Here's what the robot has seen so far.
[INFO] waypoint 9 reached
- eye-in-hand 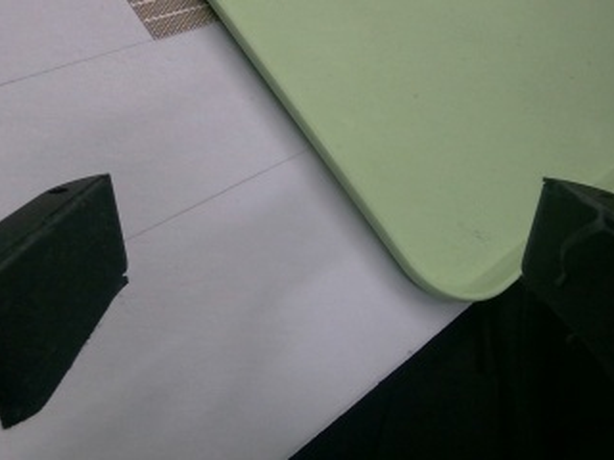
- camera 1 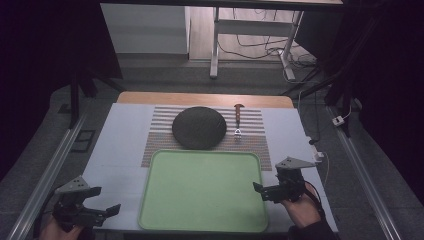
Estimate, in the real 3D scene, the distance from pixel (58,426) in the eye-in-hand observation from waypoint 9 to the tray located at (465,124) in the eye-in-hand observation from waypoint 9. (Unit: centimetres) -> 24.0
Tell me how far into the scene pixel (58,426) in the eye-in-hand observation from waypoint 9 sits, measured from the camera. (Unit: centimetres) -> 13.8
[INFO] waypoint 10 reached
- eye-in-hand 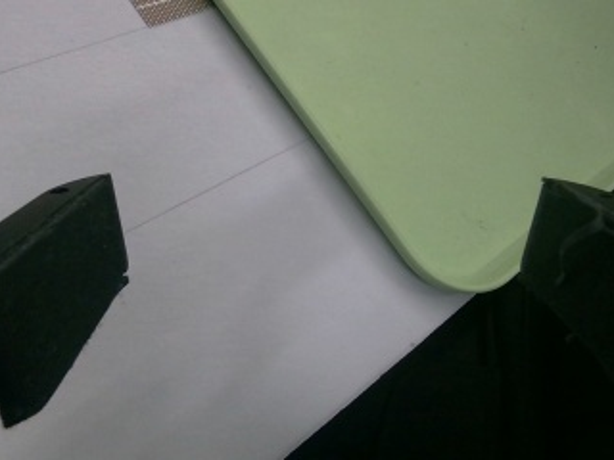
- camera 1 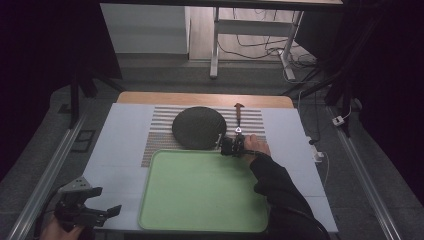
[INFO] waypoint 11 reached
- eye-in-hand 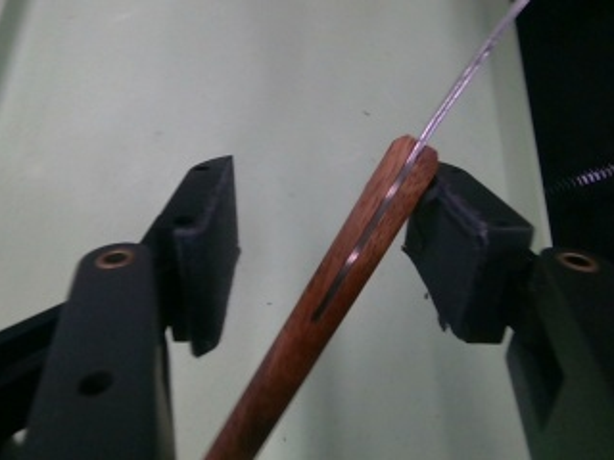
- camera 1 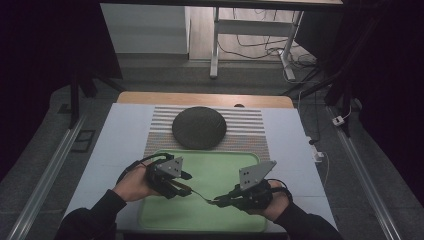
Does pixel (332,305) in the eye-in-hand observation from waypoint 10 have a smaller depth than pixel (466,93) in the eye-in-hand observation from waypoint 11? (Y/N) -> Y
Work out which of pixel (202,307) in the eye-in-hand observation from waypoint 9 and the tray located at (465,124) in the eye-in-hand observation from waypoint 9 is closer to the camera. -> pixel (202,307) in the eye-in-hand observation from waypoint 9
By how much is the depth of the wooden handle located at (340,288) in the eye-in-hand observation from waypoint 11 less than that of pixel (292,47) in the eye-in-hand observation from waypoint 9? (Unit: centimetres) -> 13.2
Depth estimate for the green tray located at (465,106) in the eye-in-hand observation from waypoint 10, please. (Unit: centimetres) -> 23.7
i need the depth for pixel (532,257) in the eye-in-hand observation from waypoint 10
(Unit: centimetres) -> 8.8
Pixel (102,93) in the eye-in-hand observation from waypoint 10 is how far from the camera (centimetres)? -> 18.6
